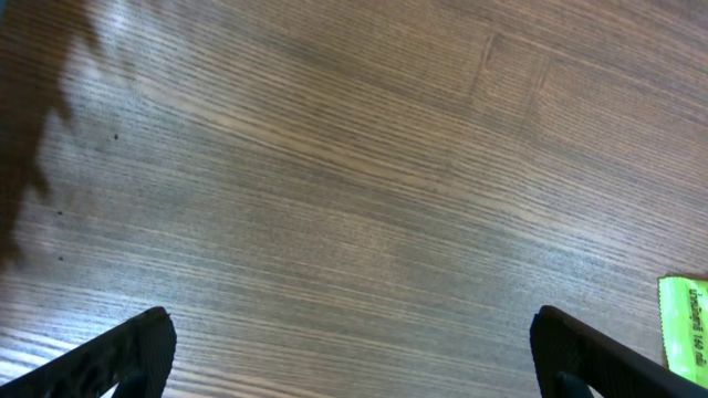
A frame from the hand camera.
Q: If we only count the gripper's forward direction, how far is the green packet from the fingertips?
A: Approx. 10.5 centimetres
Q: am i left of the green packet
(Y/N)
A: Y
